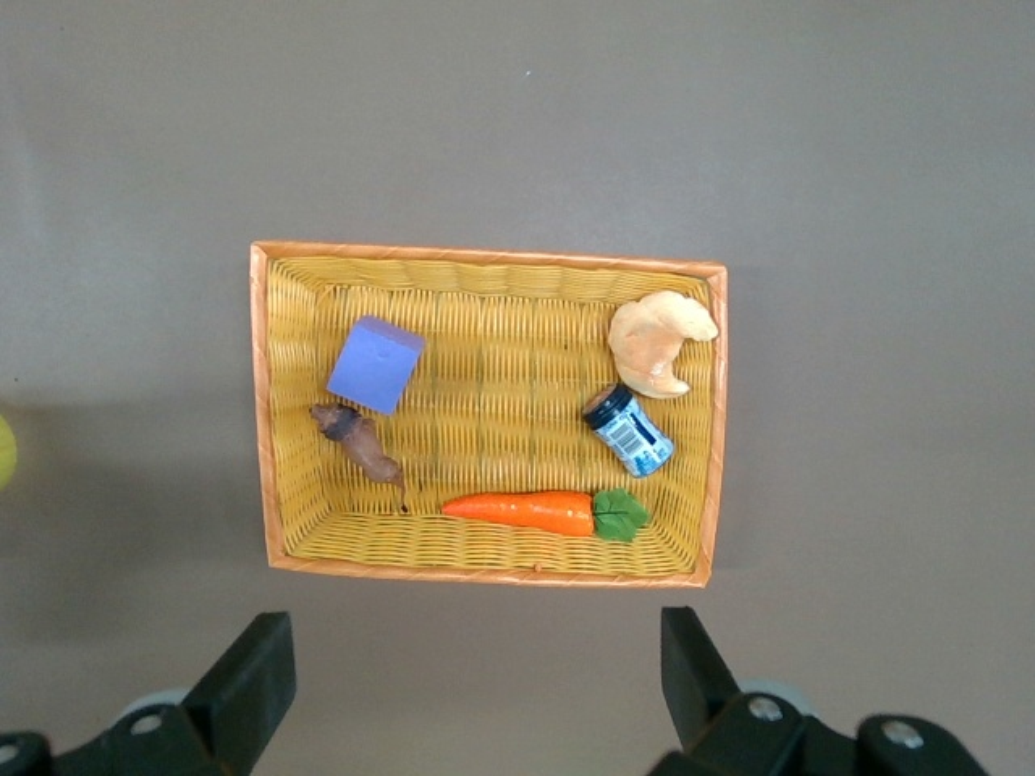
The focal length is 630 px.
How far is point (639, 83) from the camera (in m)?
0.553
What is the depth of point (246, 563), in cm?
61.2
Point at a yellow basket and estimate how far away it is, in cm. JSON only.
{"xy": [487, 419], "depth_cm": 59.1}
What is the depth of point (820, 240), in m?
0.572
